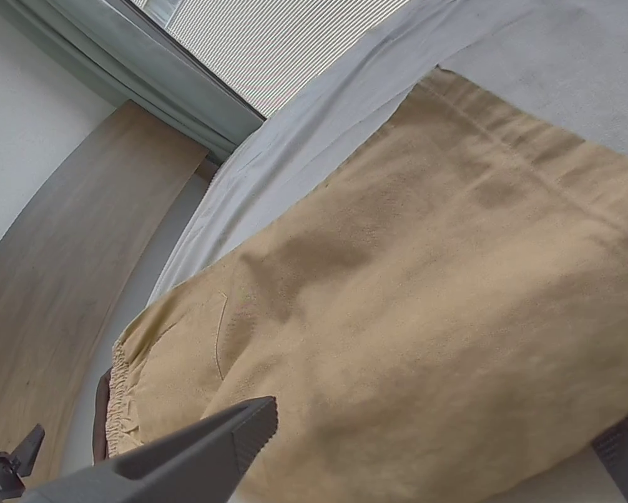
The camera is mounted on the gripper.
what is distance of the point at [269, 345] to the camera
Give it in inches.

8.0 inches, roughly.

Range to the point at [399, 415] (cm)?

Estimated at 8.7 centimeters.

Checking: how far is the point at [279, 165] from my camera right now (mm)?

I'd say 516 millimeters.

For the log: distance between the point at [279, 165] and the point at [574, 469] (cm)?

Around 51.2 centimeters, point to point.

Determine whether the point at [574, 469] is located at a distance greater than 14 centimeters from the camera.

No.

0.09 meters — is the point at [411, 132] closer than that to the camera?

No.

